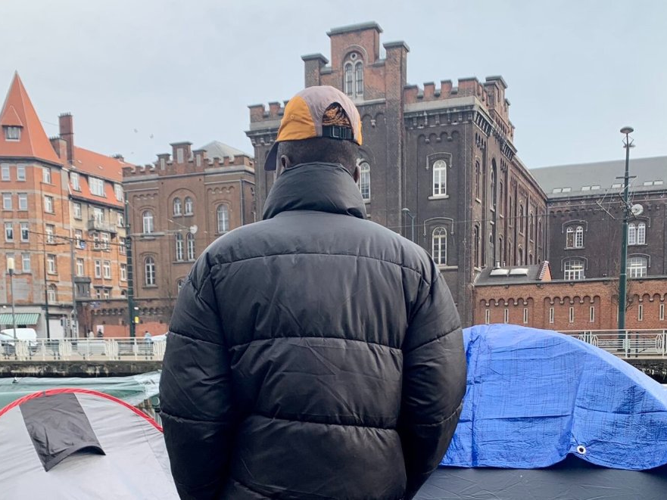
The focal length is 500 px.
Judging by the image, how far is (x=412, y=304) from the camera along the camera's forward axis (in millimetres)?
1467

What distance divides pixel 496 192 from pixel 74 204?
33.9 m

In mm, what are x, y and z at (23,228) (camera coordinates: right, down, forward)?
(-23532, -1668, 38455)

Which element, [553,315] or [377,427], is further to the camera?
[553,315]

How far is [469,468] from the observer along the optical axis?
3.55 m

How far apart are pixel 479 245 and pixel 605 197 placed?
901 inches

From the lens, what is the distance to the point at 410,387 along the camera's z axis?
4.78 ft

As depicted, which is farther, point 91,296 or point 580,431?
point 91,296

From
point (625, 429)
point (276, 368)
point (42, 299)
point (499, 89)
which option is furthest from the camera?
point (42, 299)

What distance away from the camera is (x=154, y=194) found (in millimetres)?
35351

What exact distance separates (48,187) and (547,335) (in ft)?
142

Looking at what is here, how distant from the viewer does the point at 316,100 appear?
5.10 ft

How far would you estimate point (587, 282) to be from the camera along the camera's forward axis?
78.6 feet

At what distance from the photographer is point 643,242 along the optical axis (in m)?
41.3

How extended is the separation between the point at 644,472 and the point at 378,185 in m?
25.1

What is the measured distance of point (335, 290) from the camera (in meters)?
1.38

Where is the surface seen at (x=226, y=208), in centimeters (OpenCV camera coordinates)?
(-723, -283, 3401)

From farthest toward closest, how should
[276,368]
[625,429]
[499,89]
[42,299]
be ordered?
[42,299] → [499,89] → [625,429] → [276,368]

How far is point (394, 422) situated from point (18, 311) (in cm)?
4333

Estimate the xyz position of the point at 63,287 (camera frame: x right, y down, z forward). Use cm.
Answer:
(-2131, 293, 4002)

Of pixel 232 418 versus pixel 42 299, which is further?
pixel 42 299

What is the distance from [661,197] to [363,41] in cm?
3031
